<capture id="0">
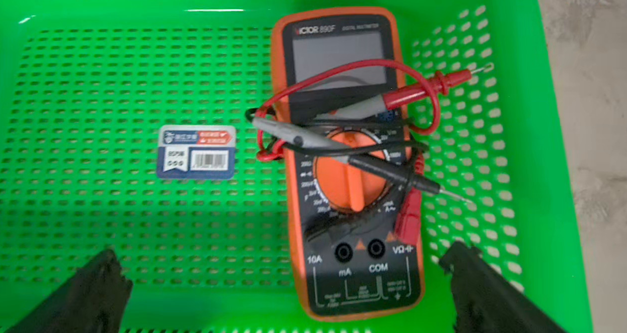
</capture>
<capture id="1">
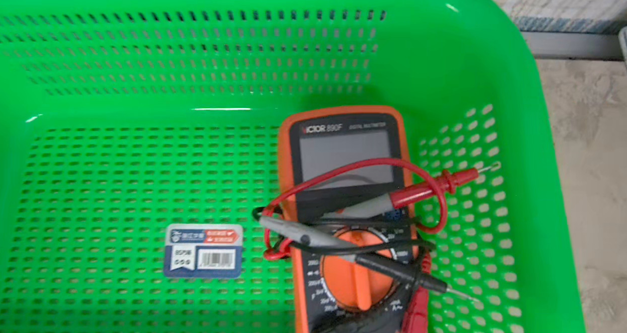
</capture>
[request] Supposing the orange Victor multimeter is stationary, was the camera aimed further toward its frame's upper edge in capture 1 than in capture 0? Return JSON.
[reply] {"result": "yes"}
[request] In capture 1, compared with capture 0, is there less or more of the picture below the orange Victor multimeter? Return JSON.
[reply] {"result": "less"}
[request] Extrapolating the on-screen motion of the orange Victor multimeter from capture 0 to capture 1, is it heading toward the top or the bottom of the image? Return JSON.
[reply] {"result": "the bottom"}
